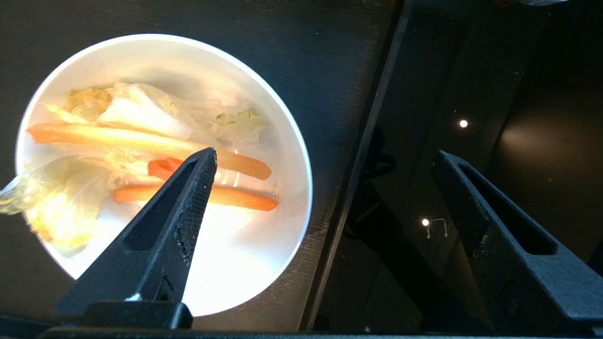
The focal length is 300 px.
Looking through the camera, the surface at [67, 279] is about 0.194 m away.
Looking through the camera, the surface at [47, 264] is about 0.191 m away.
Looking through the camera, the surface at [15, 246] is about 0.186 m away.
